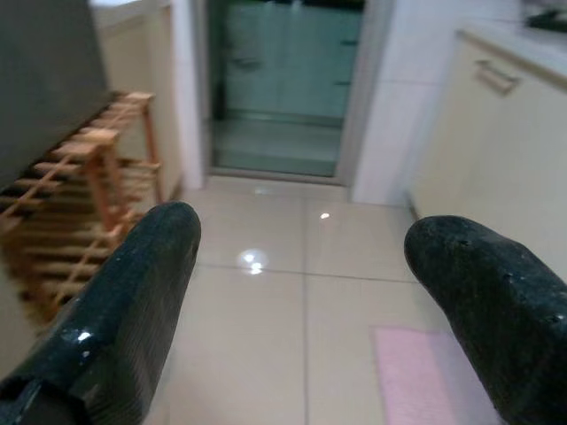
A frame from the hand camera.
which farther the surface at [521, 271] or the surface at [421, 360] = The surface at [421, 360].
camera-to-surface at [508, 362] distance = 6.8 centimetres.
Euclidean the surface at [421, 360]–the surface at [211, 411] = 54.3 centimetres.
estimated 3D distance, the surface at [499, 237] to the surface at [508, 362] = 2.6 centimetres.
line length the surface at [193, 65] to the surface at [521, 271] = 126.6 centimetres.
the surface at [193, 65] distance to camera = 118.5 centimetres.
the surface at [280, 375] distance from lens = 88.9 centimetres.
